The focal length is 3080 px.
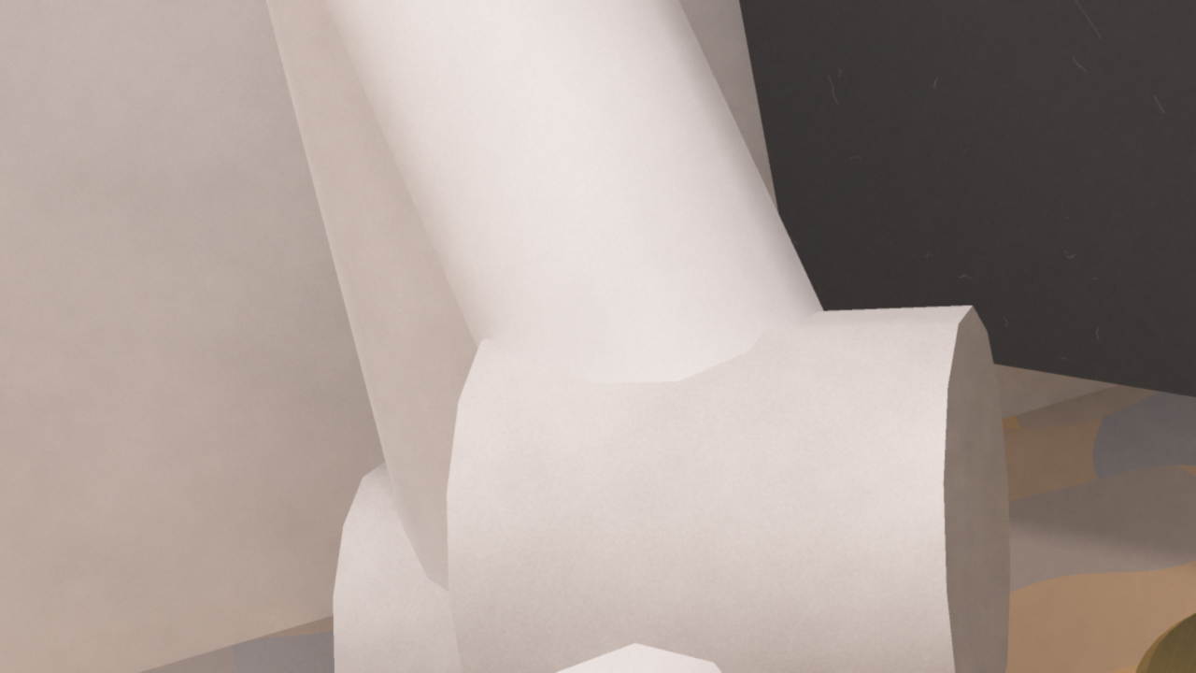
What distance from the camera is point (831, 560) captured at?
64.6 cm

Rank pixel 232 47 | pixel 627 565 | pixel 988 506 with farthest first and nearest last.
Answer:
1. pixel 232 47
2. pixel 988 506
3. pixel 627 565

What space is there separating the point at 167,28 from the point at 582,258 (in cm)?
30.7

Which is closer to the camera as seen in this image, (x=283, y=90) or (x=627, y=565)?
(x=627, y=565)

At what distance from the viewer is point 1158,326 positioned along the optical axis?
0.936m

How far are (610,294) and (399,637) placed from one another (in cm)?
22.9

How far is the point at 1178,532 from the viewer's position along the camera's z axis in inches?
40.77

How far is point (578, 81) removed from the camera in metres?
0.687

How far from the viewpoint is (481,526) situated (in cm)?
66.6

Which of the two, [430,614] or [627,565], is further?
[430,614]

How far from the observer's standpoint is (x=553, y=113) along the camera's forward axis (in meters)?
0.684

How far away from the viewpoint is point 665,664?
0.660 metres

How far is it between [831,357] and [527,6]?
106mm

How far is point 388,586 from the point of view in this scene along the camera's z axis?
87.9 centimetres

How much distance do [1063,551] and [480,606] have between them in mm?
415

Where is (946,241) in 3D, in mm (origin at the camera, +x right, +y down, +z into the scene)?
(108, -30, 957)

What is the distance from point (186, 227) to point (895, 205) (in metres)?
0.227

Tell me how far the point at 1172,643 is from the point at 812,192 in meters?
0.209

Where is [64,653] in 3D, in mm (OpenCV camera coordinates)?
(-185, 110, 1067)

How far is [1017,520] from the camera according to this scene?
1.056m

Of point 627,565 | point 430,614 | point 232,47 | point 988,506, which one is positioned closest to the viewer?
point 627,565

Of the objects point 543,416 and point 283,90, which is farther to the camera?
point 283,90

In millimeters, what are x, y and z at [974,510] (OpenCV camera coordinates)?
(83, 39, 681)
